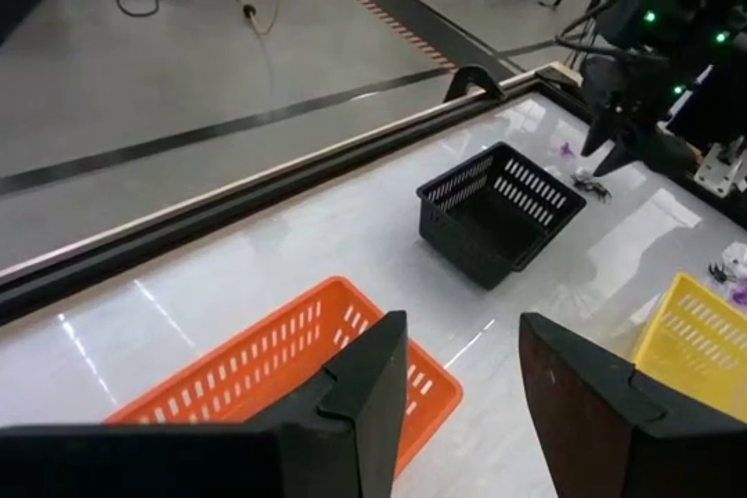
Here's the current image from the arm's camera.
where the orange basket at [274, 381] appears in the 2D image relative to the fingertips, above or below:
Below.
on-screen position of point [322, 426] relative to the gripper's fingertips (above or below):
Below.
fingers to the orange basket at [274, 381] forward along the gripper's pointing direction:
14.6cm.
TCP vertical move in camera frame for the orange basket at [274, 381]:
Down.
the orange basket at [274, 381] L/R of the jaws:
Left.
